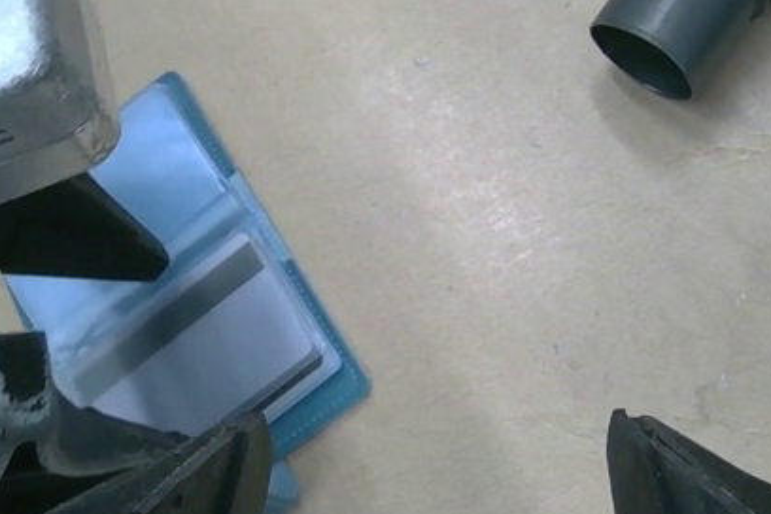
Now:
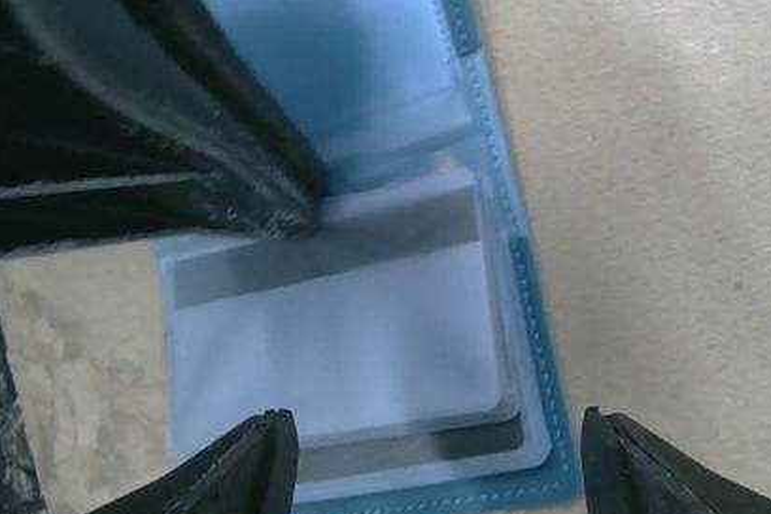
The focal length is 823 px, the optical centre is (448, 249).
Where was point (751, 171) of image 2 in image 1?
[445, 223]
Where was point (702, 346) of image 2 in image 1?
[435, 328]
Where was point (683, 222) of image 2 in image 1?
[413, 259]
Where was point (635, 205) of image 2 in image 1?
[386, 255]
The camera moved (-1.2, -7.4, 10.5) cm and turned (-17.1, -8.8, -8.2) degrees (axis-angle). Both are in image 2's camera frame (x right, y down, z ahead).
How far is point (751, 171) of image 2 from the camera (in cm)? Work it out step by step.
Same point in image 1: (445, 223)
Lens distortion: small
Corrected for the turn = (445, 223) rotated by (17.1, 8.8, 8.2) degrees = (599, -25)
Shift in y = -25 - 171 = -196 px
Pixels from centre = -25 - 249 = -274 px
Depth = (focal length · move down - pixels from centre · move ahead) / shift = (823 · (-7.4) - (-274) · 10.5) / (-196) = (-6090.2 - (-2877)) / (-196) = -3213.2 / (-196) = 16.4 cm
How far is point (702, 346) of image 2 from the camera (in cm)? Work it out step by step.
Same point in image 1: (435, 328)
Lens distortion: small
Corrected for the turn = (435, 328) rotated by (17.1, 8.8, 8.2) degrees = (570, 86)
Shift in y = 86 - 346 = -260 px
Pixels from centre = 86 - 249 = -163 px
Depth = (focal length · move down - pixels from centre · move ahead) / shift = (823 · (-7.4) - (-163) · 10.5) / (-260) = (-6090.2 - (-1711.5)) / (-260) = -4378.7 / (-260) = 16.8 cm
